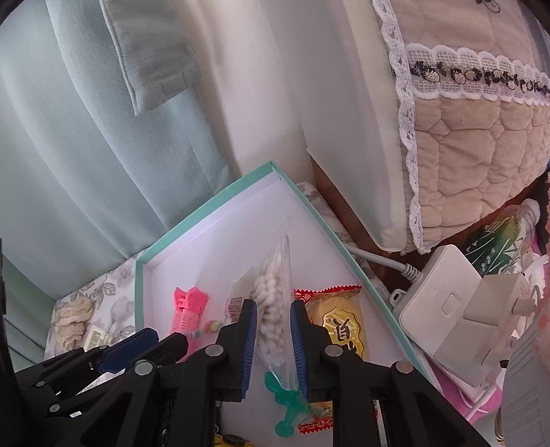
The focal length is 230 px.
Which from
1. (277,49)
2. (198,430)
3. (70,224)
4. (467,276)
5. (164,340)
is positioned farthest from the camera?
(70,224)

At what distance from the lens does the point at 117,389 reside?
0.147 ft

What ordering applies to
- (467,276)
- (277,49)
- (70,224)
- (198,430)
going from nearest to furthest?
(198,430) < (467,276) < (277,49) < (70,224)

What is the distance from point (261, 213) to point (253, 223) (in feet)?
0.049

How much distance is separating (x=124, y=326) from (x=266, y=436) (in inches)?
9.84

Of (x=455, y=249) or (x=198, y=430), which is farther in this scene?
(x=455, y=249)

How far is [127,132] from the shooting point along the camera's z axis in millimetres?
212

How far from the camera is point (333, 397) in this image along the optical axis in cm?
5.6

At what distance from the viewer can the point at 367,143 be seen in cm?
14.5

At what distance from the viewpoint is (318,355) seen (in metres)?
0.073

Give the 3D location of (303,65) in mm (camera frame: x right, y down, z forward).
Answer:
(27, -148, 179)

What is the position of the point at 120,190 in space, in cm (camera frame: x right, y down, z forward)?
(-21.2, -5.1, 26.7)

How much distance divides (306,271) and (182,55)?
0.249 meters

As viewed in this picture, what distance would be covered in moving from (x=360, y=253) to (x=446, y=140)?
12.3 centimetres

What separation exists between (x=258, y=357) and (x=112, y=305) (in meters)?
0.283

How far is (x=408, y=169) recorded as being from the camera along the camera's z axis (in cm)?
13.8

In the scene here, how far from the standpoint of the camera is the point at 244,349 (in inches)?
3.04

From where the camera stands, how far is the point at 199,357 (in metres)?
0.068

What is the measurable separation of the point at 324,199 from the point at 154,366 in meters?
0.294

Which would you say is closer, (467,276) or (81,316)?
(467,276)

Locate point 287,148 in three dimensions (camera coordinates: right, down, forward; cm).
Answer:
(1.9, -11.1, 33.0)

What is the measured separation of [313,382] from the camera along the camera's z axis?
0.060 metres

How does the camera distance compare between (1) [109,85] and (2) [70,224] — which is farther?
(2) [70,224]
